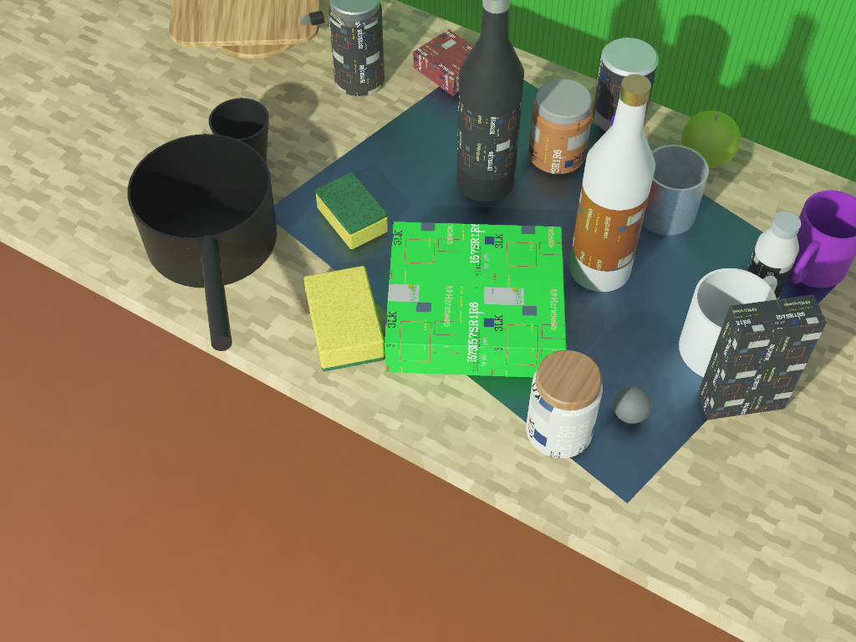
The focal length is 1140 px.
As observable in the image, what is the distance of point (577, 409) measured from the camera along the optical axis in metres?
1.170

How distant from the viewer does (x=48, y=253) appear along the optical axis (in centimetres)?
142.2

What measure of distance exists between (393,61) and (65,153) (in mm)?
470

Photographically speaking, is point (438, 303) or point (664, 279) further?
point (664, 279)

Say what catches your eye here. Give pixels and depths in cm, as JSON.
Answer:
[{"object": "plug", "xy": [312, 18], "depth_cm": 151.0}]

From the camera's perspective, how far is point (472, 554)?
217.6cm

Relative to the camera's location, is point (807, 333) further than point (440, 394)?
No

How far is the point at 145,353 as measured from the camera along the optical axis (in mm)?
2445

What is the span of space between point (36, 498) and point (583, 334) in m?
1.349

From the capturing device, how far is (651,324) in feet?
4.458

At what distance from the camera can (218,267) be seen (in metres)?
1.281

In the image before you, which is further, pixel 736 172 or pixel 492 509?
pixel 492 509

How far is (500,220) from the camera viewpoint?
1.454 metres

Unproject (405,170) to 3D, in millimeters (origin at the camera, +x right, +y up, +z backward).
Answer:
(-29, 199, -1505)

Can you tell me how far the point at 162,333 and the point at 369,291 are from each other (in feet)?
4.089

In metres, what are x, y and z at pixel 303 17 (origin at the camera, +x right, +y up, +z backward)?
(-0.166, 0.401, -1.511)

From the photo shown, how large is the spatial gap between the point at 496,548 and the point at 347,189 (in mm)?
986

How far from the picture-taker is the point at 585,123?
4.707ft
